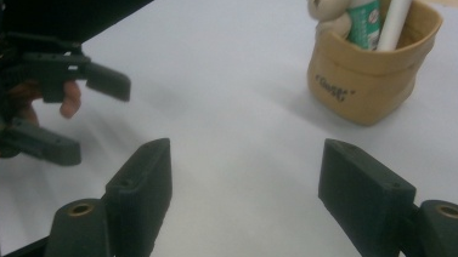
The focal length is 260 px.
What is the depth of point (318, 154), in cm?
22.0
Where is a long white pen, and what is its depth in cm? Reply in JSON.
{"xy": [399, 13], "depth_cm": 18.1}
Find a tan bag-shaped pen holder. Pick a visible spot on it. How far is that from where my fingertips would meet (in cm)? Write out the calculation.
Where the fingertips would meet: at (242, 158), depth ≈ 11.2 cm
Tan bag-shaped pen holder: at (361, 80), depth ≈ 18.9 cm
Forward = object depth − fingertip depth = 18.9 − 11.2 = 7.7 cm
Right of the fingertips ≈ 9.2 cm
Down from the fingertips ≈ -5.0 cm
Straight-line distance = √(forward² + right² + down²) = √(7.7² + 9.2² + (-5.0)²) = 13.0 cm
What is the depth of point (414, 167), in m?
0.195
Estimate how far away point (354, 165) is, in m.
0.080
